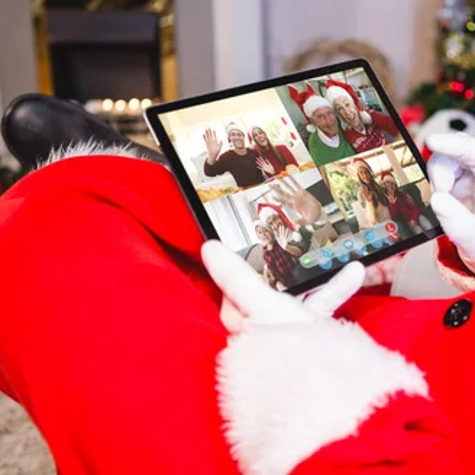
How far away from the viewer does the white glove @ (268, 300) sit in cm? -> Approximately 105.0 centimeters.
